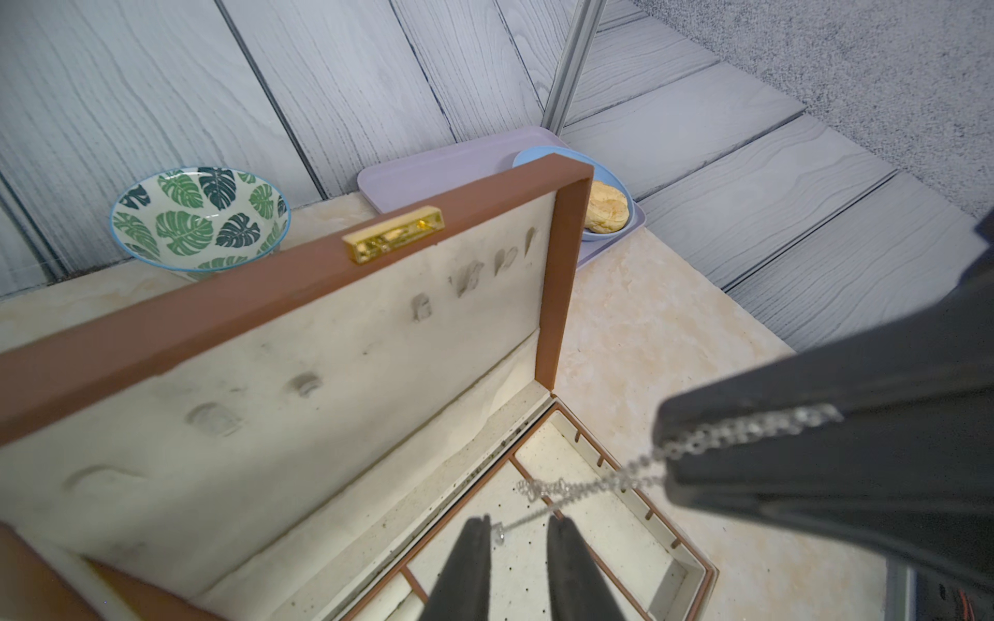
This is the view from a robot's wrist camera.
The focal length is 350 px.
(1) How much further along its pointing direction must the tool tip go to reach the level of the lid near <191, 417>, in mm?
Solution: The lid near <191, 417>: 16 mm.
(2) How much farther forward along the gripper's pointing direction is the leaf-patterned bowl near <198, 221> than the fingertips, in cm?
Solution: Looks like 27.0 cm.
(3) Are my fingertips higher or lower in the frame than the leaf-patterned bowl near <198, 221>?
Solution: In the frame, the fingertips appear lower than the leaf-patterned bowl near <198, 221>.
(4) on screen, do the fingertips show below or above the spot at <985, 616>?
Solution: The fingertips appear above the spot at <985, 616> in the image.
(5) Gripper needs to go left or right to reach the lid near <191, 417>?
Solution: I'd say left.
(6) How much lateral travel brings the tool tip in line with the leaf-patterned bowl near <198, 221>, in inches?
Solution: Just about 11.4 in left.
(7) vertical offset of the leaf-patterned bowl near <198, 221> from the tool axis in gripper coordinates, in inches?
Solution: It's 1.0 in up in the gripper's frame.
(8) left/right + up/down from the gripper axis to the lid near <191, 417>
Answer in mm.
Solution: Move 92 mm left and 22 mm up.
